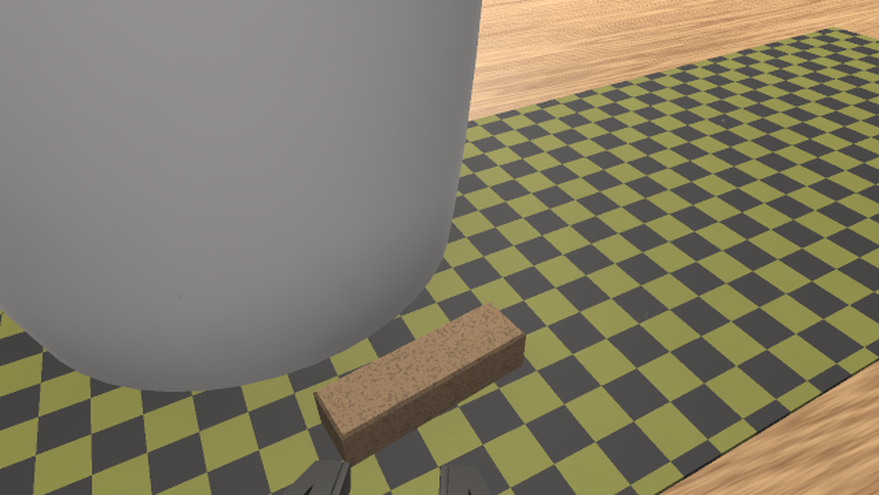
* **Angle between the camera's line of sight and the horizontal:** 39°
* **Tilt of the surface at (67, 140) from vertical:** 5°
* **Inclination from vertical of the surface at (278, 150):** 5°
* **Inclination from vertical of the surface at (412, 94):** 5°
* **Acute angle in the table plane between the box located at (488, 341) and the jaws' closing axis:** 36°
